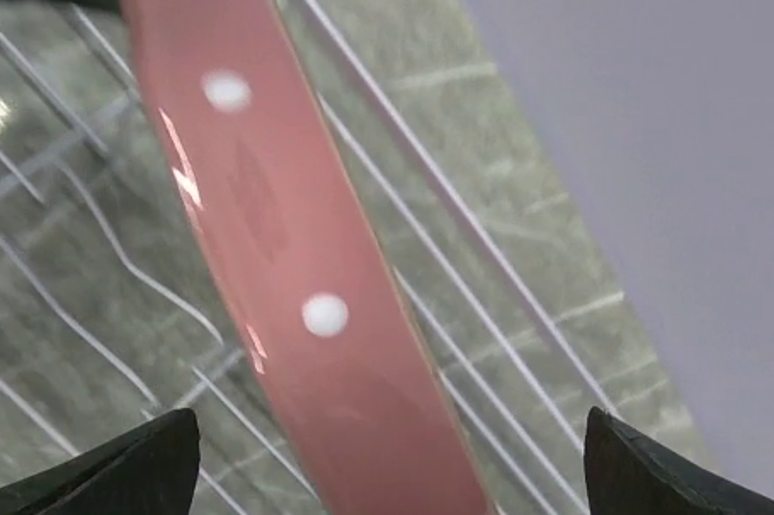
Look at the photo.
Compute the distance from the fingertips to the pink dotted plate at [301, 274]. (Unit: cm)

approx. 6 cm

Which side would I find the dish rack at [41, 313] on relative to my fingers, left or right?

left

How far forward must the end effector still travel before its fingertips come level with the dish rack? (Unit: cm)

approx. 11 cm

